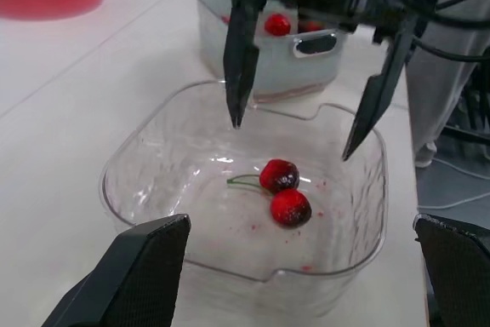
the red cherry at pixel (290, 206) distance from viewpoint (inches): 10.0
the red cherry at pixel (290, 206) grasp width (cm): 3.0
